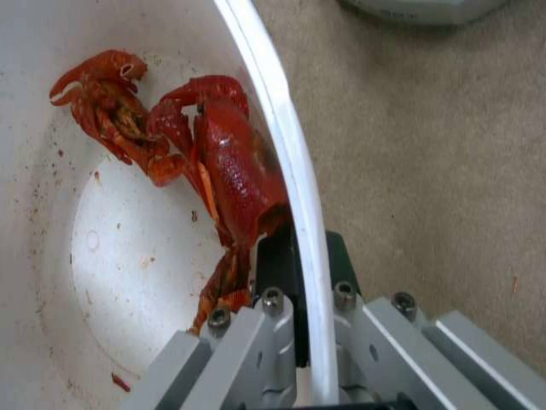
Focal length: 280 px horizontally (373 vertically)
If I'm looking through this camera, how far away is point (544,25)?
approx. 49.4 centimetres
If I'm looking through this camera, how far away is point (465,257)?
approx. 54.2 centimetres
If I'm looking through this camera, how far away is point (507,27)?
approx. 51.6 centimetres
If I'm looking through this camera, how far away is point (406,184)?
approx. 58.7 centimetres
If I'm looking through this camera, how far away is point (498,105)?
approx. 52.0 centimetres
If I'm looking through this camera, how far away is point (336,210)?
approx. 65.5 centimetres
